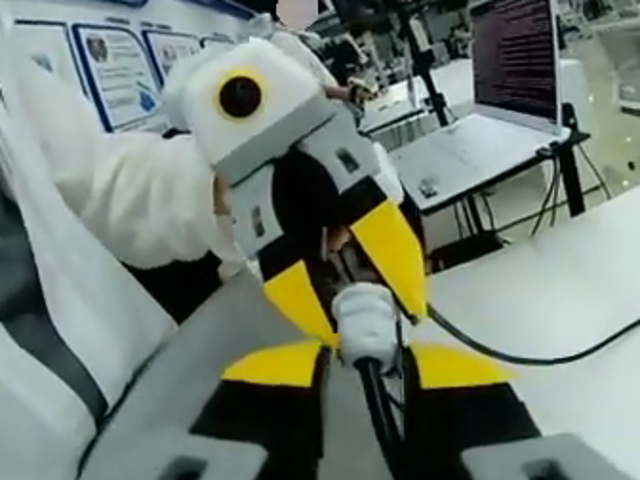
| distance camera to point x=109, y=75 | 76.1 inches |
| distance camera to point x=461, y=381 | 3.5 inches |
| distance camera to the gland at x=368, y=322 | 5.0 inches |
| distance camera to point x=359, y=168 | 7.3 inches |
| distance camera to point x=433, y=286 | 23.9 inches |
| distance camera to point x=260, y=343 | 13.7 inches |
